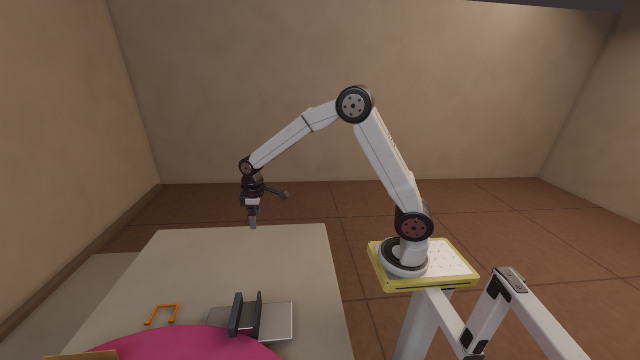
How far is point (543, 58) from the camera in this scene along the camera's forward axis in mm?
2919

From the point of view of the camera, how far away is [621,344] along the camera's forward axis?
144.7cm

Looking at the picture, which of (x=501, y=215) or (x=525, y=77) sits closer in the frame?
(x=501, y=215)

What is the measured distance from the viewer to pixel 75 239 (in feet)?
6.07

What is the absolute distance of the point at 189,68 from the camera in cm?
252.3

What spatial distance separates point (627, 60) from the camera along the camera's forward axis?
2.72 meters

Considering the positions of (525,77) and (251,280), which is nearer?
(251,280)

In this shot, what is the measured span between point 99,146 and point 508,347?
137.72 inches

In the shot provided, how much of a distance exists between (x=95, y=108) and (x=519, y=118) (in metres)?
4.98

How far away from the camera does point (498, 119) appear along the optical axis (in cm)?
322.5

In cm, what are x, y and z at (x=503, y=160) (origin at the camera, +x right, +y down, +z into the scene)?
(282.5, -30.0, 354.3)

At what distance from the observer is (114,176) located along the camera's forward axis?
2.27 m

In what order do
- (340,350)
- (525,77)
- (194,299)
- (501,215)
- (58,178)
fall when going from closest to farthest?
(340,350) < (194,299) < (58,178) < (501,215) < (525,77)

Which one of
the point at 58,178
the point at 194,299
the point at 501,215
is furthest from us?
the point at 501,215

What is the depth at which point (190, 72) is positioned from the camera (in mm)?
2541

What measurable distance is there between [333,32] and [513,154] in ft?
10.56

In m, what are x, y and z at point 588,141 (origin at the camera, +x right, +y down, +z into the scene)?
(3.609, -0.517, 3.093)

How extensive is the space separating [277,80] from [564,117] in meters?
4.09

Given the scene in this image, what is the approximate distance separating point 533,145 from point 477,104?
1.28 metres

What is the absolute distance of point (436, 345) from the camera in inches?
55.16

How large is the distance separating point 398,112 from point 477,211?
1.55 m

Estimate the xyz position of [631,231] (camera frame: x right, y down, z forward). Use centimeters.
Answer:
(341.1, 56.4, 252.0)

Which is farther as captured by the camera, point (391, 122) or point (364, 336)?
point (391, 122)
